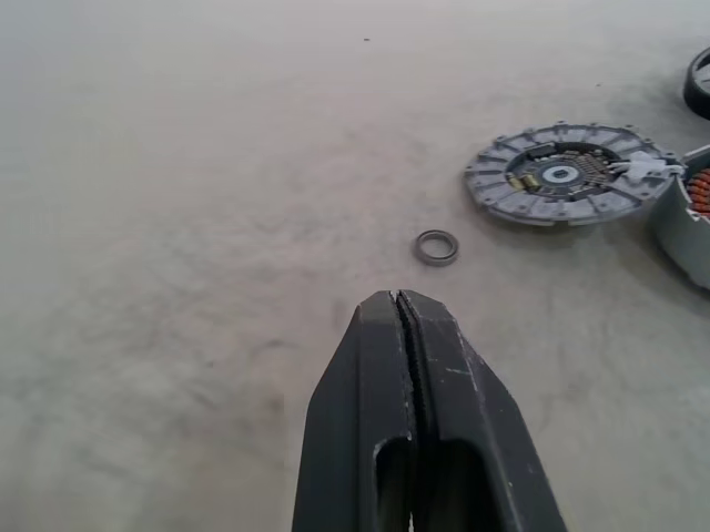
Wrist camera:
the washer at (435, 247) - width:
19 mm
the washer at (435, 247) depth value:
191 mm
